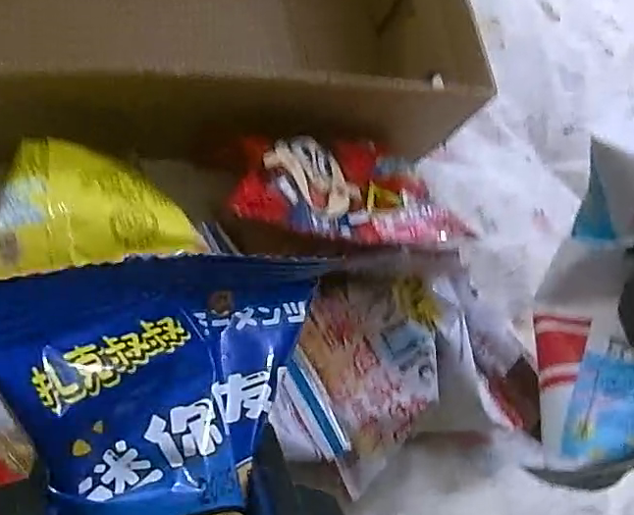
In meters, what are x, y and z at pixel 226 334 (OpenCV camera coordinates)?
(-0.016, 0.013, 0.104)

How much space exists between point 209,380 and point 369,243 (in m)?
0.143

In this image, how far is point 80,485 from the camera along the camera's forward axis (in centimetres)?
8.2

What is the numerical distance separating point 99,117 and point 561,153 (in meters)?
0.300

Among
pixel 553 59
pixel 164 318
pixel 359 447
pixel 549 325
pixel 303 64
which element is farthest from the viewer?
pixel 553 59

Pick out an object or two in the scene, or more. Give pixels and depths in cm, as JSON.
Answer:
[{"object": "blue snack bag", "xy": [155, 423], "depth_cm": 9.0}, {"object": "white printed pouch", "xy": [381, 364], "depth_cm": 22.5}, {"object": "cardboard box", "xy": [165, 114], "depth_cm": 25.1}, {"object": "yellow bag", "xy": [77, 217], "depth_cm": 20.4}, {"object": "red-and-white bag", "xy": [337, 192], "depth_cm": 25.2}]

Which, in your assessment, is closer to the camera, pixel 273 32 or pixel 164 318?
pixel 164 318

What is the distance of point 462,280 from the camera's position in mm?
265

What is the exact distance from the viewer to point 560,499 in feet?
0.790

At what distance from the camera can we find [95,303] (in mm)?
89

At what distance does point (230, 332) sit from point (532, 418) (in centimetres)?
20.1

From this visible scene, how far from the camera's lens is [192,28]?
1.113 feet

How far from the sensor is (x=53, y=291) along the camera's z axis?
86mm

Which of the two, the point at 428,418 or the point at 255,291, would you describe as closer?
the point at 255,291

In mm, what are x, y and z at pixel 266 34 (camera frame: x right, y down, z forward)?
(-26, -136, 354)

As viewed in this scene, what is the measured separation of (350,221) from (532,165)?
0.194 meters

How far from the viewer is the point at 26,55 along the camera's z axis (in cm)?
30.2

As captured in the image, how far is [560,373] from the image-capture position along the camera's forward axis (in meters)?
0.143
